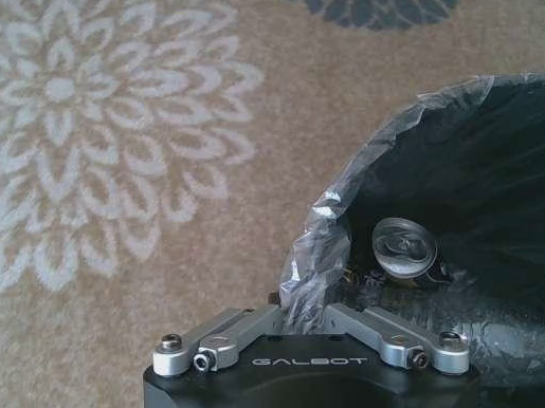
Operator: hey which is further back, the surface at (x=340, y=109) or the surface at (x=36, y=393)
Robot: That would be the surface at (x=340, y=109).
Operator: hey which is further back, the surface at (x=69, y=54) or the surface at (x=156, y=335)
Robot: That would be the surface at (x=69, y=54).
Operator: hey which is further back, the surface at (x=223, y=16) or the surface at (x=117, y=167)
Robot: That would be the surface at (x=223, y=16).
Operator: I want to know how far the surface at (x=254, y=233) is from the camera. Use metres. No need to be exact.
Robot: It's 0.44m away.
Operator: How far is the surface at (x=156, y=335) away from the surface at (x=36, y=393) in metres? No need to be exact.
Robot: The distance is about 0.11m.
